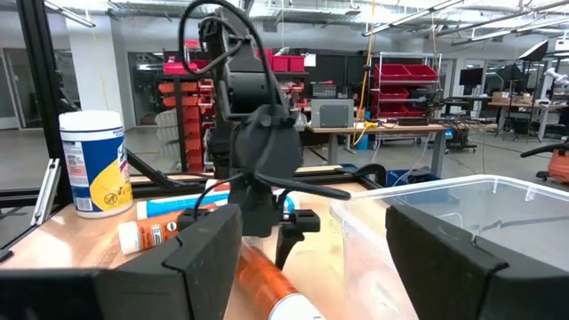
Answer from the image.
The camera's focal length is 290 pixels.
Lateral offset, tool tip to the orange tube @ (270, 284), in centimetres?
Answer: 2.8 centimetres to the left
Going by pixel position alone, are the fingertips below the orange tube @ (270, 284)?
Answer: no
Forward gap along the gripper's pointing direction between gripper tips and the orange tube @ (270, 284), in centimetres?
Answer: 14.8 centimetres
